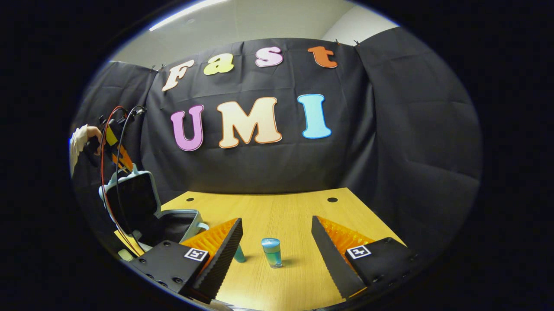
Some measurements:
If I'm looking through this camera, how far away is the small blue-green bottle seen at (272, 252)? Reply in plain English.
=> The small blue-green bottle seen at (272, 252) appears at a camera distance of 23.9 cm.
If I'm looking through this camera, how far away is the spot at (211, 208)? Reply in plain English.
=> The spot at (211, 208) appears at a camera distance of 65.9 cm.
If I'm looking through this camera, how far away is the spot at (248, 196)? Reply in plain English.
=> The spot at (248, 196) appears at a camera distance of 79.8 cm.
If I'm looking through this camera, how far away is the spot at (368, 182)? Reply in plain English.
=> The spot at (368, 182) appears at a camera distance of 76.9 cm.
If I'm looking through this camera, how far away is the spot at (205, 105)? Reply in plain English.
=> The spot at (205, 105) appears at a camera distance of 78.5 cm.
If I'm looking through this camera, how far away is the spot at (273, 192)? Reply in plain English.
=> The spot at (273, 192) appears at a camera distance of 81.8 cm.
